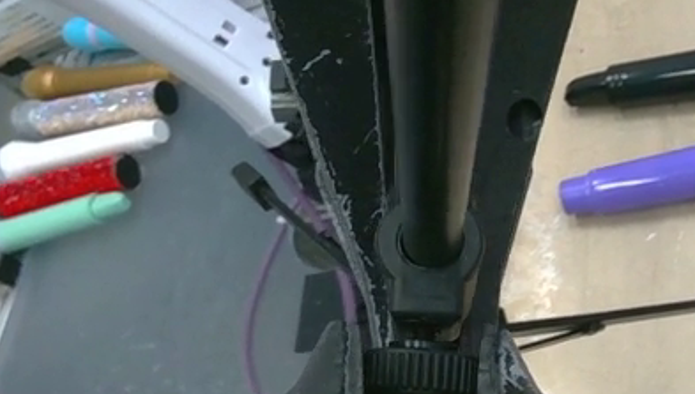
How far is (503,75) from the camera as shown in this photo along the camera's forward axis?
15.6cm

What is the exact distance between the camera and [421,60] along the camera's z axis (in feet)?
0.250

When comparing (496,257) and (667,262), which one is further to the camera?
(667,262)

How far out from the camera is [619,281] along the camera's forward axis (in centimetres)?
48.6

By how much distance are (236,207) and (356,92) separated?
570 mm

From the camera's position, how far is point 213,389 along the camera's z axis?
624mm

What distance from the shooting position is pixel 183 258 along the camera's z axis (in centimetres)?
72.3

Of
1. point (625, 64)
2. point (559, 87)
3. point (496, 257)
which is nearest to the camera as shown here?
point (496, 257)

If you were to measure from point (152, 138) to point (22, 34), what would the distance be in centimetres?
48.5

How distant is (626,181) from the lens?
0.486 meters

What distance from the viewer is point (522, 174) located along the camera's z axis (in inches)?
6.60

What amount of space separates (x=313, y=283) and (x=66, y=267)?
321 millimetres

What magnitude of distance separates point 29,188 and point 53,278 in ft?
0.376

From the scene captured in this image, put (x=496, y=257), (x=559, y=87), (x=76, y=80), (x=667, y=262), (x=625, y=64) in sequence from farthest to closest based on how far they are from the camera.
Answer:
(x=76, y=80), (x=559, y=87), (x=625, y=64), (x=667, y=262), (x=496, y=257)

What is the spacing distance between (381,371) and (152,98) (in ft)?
2.469

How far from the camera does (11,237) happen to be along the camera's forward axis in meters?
0.844

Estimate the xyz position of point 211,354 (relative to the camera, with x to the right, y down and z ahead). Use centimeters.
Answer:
(-10.9, 12.9, 64.3)

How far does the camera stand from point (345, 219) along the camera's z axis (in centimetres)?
17.3

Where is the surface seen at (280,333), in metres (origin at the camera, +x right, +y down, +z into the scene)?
(-0.051, 0.108, 0.615)

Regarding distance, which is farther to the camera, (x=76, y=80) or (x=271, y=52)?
(x=76, y=80)

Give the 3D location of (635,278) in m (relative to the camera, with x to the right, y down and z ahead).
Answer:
(0.187, 0.053, 0.480)

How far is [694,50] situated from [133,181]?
55.3 cm

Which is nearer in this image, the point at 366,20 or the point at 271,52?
the point at 366,20
